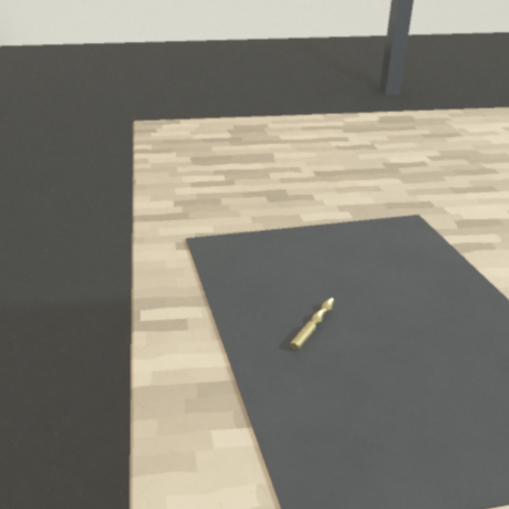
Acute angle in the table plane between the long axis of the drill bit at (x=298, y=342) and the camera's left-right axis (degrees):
61
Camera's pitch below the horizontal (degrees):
30
